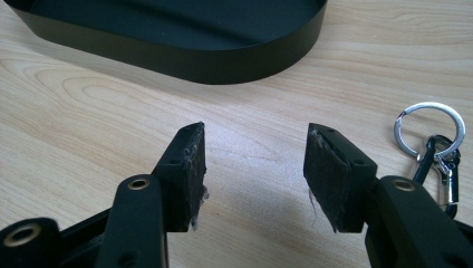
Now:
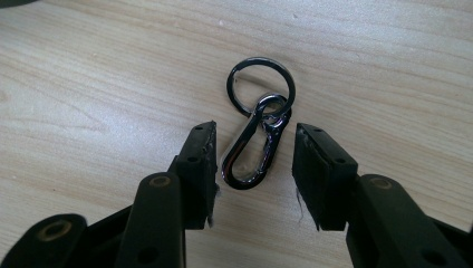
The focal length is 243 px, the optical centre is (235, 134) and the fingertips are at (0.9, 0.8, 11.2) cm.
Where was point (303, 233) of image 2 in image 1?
out of view
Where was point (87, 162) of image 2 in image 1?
[258, 188]
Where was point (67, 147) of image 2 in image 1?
[242, 174]
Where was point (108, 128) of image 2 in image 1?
[284, 160]
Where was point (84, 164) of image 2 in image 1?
[255, 190]
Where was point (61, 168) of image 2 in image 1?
[232, 192]
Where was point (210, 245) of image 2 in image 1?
out of view
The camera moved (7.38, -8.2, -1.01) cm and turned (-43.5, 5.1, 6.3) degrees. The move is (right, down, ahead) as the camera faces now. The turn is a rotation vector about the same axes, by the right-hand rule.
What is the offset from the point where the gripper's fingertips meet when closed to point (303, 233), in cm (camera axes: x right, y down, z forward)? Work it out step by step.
Same point in image 1: out of view, so can't triangulate
Depth by eye: about 12.9 cm
Right of the camera = (x - centre x) * depth / focal length = (303 - 235) * 12.9 / 243 = 3.6 cm
Down from the camera = (y - centre y) * depth / focal length = (233 - 134) * 12.9 / 243 = 5.3 cm
Offset = (right, down, depth) - fingertips = (3.6, 5.3, 12.9) - (0.9, 0.8, 11.2) = (2.7, 4.5, 1.7) cm
Between the fingers? no
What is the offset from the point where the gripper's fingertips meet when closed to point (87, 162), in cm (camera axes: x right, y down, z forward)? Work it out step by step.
Same point in image 1: (258, 188)
Lens distortion: small
With the camera's turn undone = (258, 188) rotated by (43.5, -5.1, -6.3) degrees = (232, -13)
Disparity in y = -13 - 162 = -175 px
Pixels from centre = -13 - 134 = -147 px
Depth = (focal length * move down - pixels from centre * move ahead) / disparity = (243 * (-8.2) - (-147) * (-1.01)) / (-175) = (-1992.6 - 148.47) / (-175) = -2141.07 / (-175) = 12.2 cm
Right of the camera = (x - centre x) * depth / focal length = (87 - 235) * 12.2 / 243 = -7.4 cm
Down from the camera = (y - centre y) * depth / focal length = (162 - 134) * 12.2 / 243 = 1.4 cm
Offset = (right, down, depth) - fingertips = (-7.4, 1.4, 12.2) - (0.9, 0.8, 11.2) = (-8.3, 0.6, 1.0) cm
Between the fingers? no
